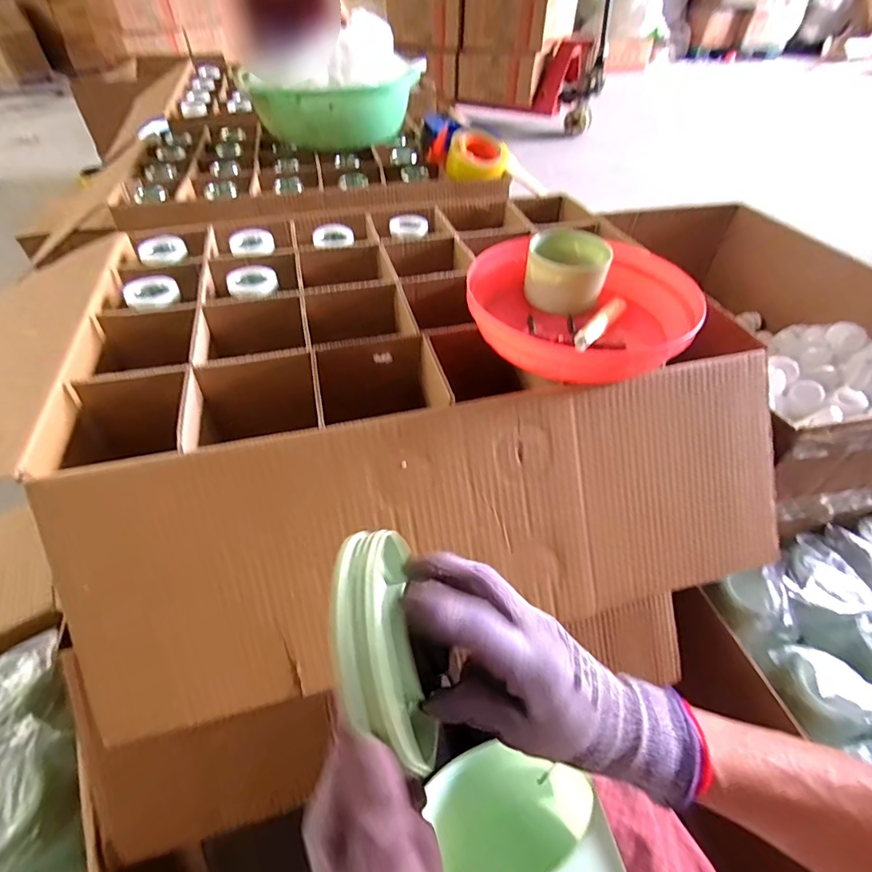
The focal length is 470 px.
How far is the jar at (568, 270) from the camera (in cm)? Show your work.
Endpoints: (525, 264), (611, 264)
Real size ≈ 9.6 cm
Size in the image = 611 - 525 = 86 px
Depth = focal length * real size / size in the image = 470 * 9.6 / 86 = 52.5 cm
